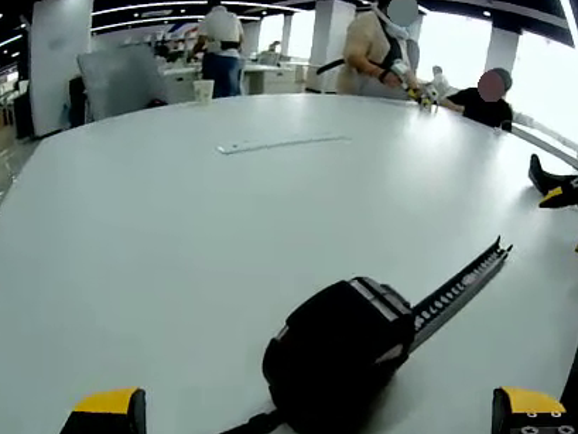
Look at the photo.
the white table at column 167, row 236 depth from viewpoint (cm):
31.7
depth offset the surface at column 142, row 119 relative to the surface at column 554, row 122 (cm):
-234.0
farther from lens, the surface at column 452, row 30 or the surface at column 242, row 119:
surface at column 452, row 30
